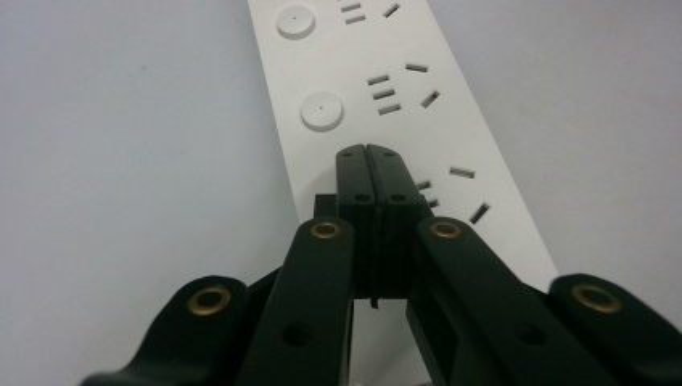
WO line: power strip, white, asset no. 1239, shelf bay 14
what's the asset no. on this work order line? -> The asset number is 1239.
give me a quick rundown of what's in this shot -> A black two-jaw gripper with brass-coloured rings at its joints reaches in from the bottom of the frame, with its jaws closed. Beyond it, a white power strip with slotted outlets and raised buttons lies on a plain, pale grey surface.
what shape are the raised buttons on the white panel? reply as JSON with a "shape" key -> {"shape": "round"}
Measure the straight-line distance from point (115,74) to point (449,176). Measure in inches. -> around 7.1 inches
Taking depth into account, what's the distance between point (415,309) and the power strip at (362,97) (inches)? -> around 3.1 inches
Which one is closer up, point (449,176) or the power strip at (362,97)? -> point (449,176)
